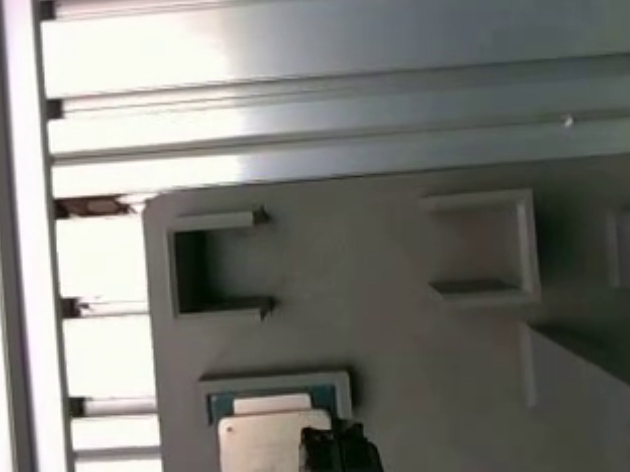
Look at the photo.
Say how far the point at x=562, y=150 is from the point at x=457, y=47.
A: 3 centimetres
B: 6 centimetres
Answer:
B
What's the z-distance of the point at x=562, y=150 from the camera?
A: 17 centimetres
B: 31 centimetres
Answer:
B
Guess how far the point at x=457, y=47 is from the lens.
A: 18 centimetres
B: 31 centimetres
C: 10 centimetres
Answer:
B
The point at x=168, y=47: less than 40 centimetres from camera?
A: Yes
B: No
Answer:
A
